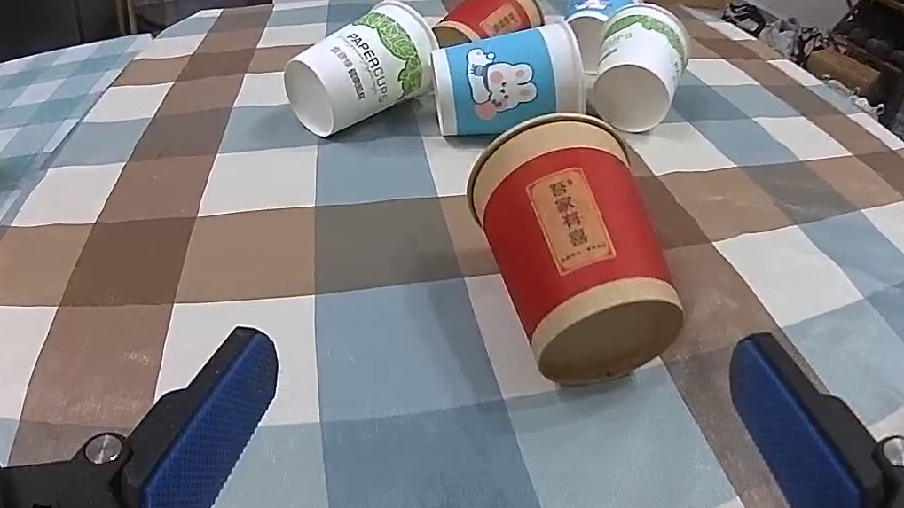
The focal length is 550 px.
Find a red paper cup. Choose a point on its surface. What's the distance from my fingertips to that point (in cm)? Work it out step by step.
Where the fingertips would meet: at (502, 327), depth ≈ 13.1 cm
Red paper cup: at (553, 197), depth ≈ 21.3 cm
Ahead = object depth - fingertip depth = 21.3 - 13.1 = 8.2 cm
Right of the fingertips ≈ 1.9 cm
Down from the fingertips ≈ -3.0 cm
Total distance = √(ahead² + right² + down²) = √(8.2² + 1.9² + (-3.0)²) = 8.9 cm
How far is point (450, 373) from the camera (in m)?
0.227
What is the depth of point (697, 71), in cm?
57.2
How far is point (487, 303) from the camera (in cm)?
26.6
